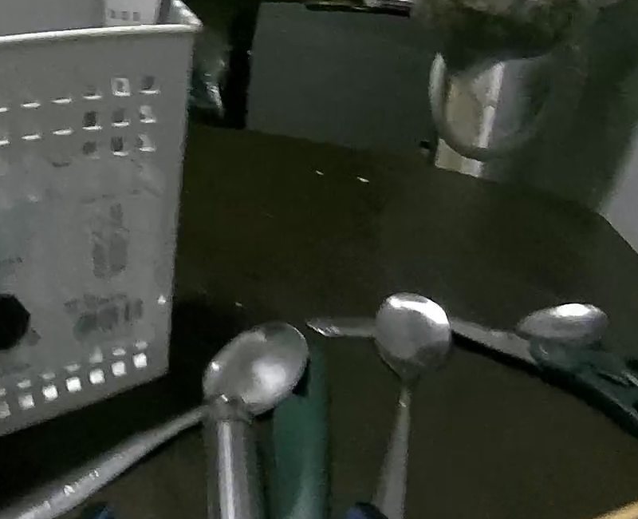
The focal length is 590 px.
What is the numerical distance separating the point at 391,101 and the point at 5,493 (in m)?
1.141

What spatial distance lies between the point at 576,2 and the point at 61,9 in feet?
1.493

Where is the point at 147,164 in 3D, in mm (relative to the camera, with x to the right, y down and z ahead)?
(-53, -31, 182)

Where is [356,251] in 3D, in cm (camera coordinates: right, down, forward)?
(2.4, -0.5, 37.9)

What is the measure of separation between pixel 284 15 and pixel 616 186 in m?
0.778

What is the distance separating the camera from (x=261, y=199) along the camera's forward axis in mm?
441

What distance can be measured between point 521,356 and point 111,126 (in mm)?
220

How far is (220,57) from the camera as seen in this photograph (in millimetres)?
1833

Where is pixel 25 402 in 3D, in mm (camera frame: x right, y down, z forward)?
(-100, 47, 180)

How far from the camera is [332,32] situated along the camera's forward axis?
114.1 centimetres

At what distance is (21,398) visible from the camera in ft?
0.586

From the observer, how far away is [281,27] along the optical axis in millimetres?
1141

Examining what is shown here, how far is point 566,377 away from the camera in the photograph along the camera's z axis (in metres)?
0.275

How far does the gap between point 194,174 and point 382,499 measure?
34.4cm

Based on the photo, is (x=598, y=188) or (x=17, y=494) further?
(x=598, y=188)

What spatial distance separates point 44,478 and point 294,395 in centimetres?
9.6

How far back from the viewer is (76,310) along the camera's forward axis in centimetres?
18.2

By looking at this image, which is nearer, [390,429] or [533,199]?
[390,429]

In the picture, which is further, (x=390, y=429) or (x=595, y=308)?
(x=595, y=308)

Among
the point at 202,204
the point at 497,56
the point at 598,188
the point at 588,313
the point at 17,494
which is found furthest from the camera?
the point at 598,188

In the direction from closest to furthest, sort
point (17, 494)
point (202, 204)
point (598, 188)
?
point (17, 494) → point (202, 204) → point (598, 188)

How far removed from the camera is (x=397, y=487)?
19.9cm

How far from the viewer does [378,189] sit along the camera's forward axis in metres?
0.505
